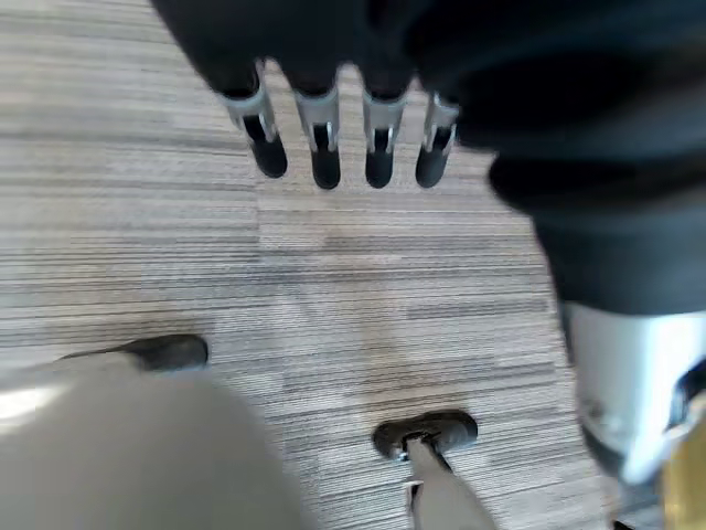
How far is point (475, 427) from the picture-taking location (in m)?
0.59

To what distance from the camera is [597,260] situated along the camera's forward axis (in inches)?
3.45

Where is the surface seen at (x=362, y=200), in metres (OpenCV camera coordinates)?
(0.003, -0.138, 0.563)

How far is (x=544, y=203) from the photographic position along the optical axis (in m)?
0.08

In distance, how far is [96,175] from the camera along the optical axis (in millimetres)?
477

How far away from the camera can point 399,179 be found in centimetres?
58.3

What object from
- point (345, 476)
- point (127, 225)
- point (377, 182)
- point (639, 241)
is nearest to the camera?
point (639, 241)

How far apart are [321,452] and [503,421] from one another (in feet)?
1.07

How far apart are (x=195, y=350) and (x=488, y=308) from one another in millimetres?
479

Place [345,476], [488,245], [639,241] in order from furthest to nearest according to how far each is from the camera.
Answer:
[488,245] > [345,476] > [639,241]

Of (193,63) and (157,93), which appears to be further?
(157,93)

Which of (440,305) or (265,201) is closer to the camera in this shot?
(265,201)

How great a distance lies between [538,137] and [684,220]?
1.31 inches

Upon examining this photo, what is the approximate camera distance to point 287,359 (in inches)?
20.89

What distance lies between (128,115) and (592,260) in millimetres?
603

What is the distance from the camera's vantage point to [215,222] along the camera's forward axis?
50.6 centimetres

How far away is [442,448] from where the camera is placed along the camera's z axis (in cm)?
53.4

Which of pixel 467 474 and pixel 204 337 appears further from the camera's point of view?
pixel 467 474

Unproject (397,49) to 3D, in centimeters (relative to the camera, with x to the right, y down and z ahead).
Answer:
(0.6, -4.1, 6.1)

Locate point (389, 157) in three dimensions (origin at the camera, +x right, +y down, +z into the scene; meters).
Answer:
(0.013, -0.058, 0.157)

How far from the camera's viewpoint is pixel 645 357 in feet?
0.34

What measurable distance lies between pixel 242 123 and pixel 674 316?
0.14m

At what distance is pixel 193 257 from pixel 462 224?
17.44 inches
